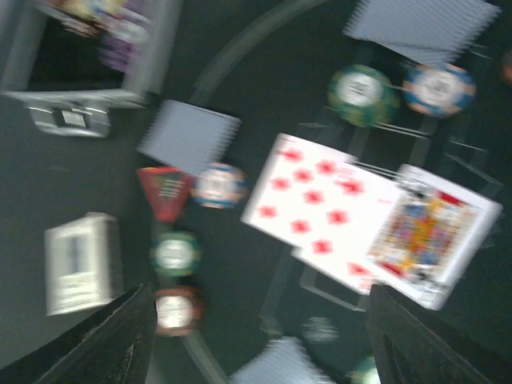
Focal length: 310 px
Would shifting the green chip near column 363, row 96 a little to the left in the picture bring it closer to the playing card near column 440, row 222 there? no
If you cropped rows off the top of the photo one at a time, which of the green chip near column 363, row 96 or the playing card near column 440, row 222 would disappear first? the green chip
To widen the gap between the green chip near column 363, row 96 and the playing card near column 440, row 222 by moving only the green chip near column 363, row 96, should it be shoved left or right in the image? left
